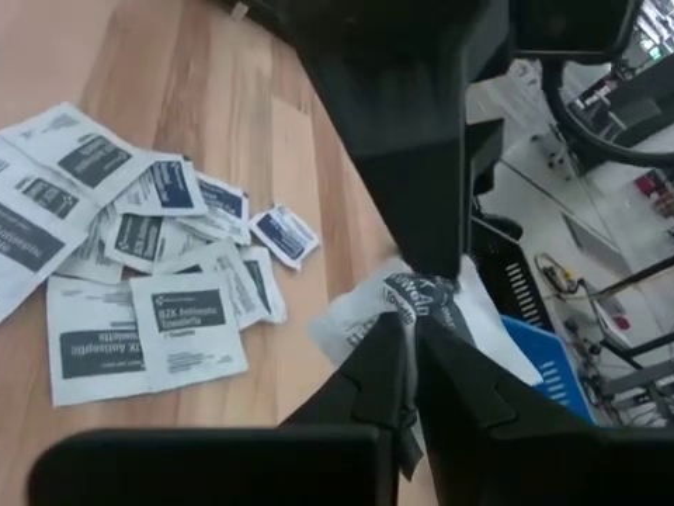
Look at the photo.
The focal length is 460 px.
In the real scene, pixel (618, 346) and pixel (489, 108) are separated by 312.5 cm, point to point.
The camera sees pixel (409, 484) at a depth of 28.1 cm.
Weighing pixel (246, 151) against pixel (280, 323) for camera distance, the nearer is pixel (280, 323).
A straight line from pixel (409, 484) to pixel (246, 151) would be 25.7 cm long.
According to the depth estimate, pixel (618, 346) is 293.4 cm from the camera.
